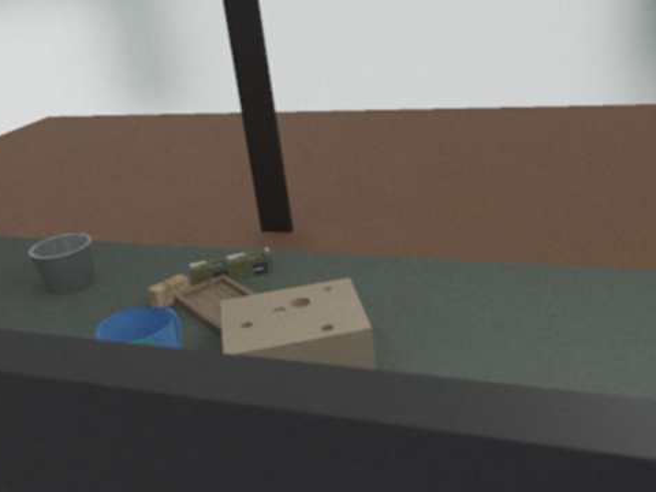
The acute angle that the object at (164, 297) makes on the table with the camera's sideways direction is 43 degrees.
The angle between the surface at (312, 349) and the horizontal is 90 degrees.
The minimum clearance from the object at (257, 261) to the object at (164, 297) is 0.5 in.
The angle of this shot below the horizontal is 23 degrees.
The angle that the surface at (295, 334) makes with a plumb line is 89 degrees.
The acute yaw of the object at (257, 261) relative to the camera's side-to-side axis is 14 degrees.
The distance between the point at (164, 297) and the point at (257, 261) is 5.5 in.
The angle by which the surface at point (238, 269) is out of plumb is 1 degree.
